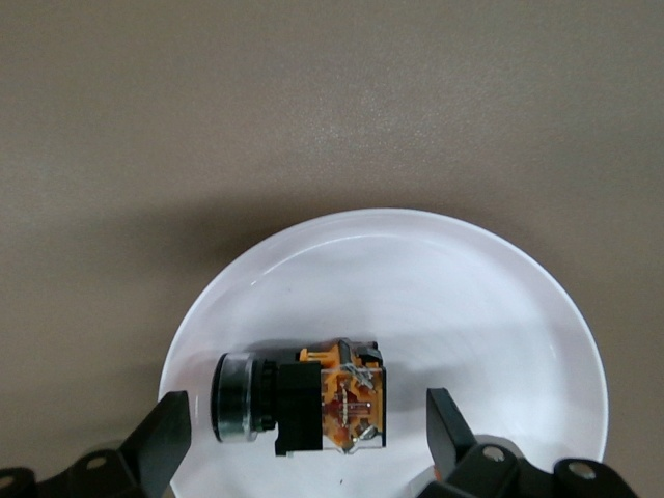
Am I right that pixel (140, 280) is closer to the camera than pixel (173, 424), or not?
No

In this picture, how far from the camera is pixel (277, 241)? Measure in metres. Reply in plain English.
The depth of pixel (277, 241) is 0.158 meters.

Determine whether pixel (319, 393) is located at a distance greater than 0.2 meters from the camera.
No

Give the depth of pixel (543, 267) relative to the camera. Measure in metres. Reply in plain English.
Pixel (543, 267) is at a depth of 0.174 meters.

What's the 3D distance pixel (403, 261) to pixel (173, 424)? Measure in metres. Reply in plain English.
distance from pixel (403, 261) to pixel (173, 424) is roughly 0.105 meters

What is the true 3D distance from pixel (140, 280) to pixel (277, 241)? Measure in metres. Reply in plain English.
The direct distance between pixel (140, 280) and pixel (277, 241) works out to 0.067 meters.

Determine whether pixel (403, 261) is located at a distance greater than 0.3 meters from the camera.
No

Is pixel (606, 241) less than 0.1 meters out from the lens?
No

